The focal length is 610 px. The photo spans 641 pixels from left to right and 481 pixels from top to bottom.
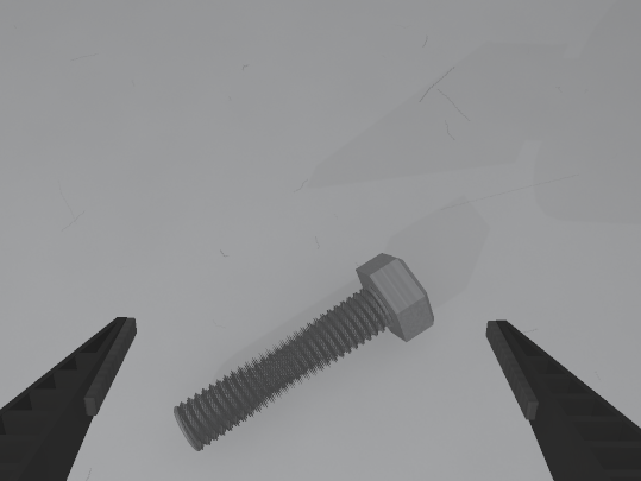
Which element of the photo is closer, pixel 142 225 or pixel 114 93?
pixel 142 225

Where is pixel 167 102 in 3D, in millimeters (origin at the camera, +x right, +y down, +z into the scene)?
(-62, -56, 241)

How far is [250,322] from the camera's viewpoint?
0.686 ft

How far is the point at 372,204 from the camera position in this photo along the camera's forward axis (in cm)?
22.3

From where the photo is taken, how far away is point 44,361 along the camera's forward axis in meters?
0.21

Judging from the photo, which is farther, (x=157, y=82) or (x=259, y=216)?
(x=157, y=82)

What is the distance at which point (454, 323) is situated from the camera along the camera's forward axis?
0.21 metres

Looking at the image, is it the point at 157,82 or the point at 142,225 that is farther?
the point at 157,82

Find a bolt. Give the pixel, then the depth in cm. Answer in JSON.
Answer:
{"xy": [322, 340], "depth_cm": 18.9}

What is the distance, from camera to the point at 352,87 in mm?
241

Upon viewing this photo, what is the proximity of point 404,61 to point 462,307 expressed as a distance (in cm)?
10.2

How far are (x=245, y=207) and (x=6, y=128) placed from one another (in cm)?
10.5

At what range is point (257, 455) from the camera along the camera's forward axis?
19.4 cm

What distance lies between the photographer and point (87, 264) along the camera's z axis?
0.717 feet

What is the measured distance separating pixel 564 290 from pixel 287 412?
102mm

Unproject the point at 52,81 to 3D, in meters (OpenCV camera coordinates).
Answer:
(-0.111, -0.066, 0.247)

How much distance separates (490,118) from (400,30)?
0.05 m

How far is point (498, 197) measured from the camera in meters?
0.22
